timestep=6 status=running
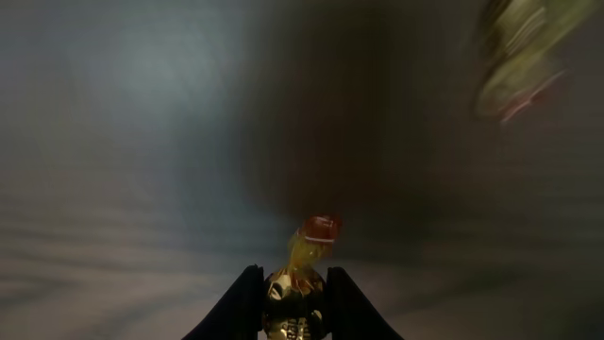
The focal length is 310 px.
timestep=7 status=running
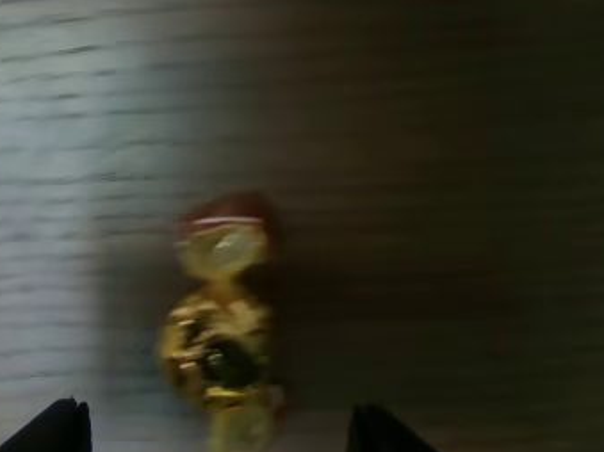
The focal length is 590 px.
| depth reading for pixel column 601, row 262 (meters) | 0.13 |
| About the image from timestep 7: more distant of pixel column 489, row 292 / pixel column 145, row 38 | pixel column 489, row 292 |
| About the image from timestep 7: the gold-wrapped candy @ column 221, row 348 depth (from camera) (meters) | 0.10 |
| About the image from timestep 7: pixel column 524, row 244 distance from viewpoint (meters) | 0.12 |
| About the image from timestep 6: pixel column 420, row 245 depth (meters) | 0.13 |
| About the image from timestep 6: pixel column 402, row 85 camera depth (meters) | 0.11 |
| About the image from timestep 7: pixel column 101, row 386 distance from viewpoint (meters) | 0.12 |
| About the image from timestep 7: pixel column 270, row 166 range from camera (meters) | 0.11 |
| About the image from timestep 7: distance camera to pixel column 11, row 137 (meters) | 0.10 |
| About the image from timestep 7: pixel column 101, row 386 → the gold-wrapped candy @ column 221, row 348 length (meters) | 0.03 |
